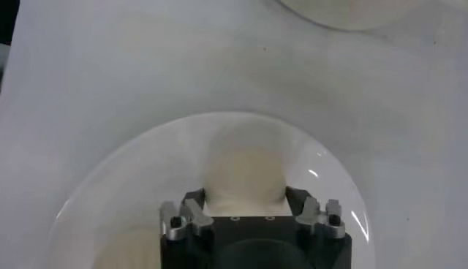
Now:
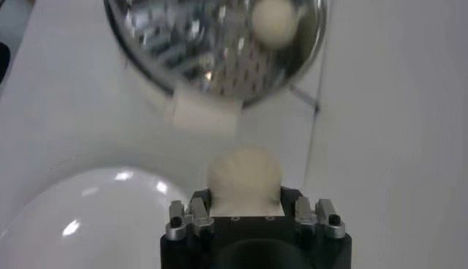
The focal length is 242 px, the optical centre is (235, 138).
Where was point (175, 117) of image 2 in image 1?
out of view
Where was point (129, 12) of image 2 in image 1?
out of view
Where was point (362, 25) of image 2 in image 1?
out of view
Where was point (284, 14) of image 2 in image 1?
out of view
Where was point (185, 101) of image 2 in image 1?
out of view
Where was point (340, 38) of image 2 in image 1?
out of view
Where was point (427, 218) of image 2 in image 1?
out of view
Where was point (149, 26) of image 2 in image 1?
out of view
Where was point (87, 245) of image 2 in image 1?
hidden
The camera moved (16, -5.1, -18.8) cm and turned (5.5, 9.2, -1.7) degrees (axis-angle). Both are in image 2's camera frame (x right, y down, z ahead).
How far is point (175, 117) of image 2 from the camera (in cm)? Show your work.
In image 1: out of view, so can't triangulate
Depth by eye ≈ 28.3 cm
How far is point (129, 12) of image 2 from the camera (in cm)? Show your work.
In image 1: out of view, so can't triangulate
Depth by eye ≈ 30.6 cm
